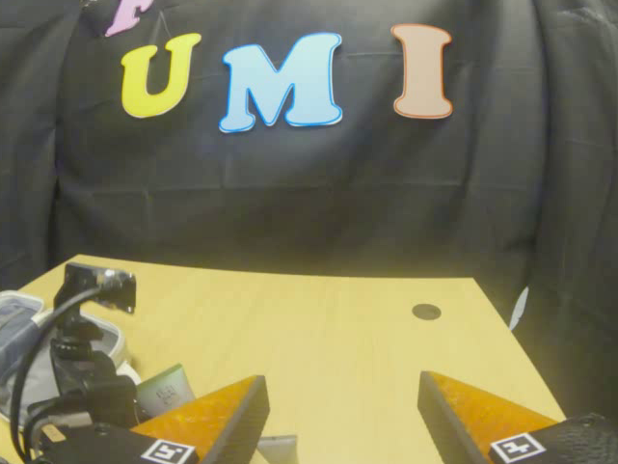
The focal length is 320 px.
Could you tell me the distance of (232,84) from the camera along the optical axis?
70.6cm

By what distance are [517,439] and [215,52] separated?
961mm

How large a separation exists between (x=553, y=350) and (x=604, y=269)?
26.3 cm

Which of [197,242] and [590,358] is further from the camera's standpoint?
[197,242]

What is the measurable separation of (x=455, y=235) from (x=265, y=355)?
55.3 cm

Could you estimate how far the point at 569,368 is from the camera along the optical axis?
0.442 metres

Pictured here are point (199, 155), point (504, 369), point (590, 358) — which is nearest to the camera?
point (504, 369)

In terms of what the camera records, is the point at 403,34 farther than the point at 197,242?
No

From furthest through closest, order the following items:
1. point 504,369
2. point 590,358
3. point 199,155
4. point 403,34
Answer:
point 199,155
point 403,34
point 590,358
point 504,369

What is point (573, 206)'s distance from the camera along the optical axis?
0.490 m

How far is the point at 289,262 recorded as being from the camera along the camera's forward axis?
79.8cm

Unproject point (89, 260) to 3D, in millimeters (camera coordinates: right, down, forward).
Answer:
(-650, 90, 726)

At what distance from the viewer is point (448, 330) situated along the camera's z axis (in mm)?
429

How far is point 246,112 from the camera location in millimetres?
719

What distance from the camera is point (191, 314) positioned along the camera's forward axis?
503mm

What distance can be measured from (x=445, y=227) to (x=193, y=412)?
2.359 ft

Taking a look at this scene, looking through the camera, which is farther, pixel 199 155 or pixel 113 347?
pixel 199 155

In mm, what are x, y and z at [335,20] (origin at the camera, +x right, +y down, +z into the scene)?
(47, -618, 612)

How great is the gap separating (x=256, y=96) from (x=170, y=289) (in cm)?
55.4

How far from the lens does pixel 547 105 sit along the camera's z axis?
534 millimetres

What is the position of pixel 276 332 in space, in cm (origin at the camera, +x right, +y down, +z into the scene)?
(-5.5, 17.9, 46.1)

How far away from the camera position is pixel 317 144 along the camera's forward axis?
27.79 inches

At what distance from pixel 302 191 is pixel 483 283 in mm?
547
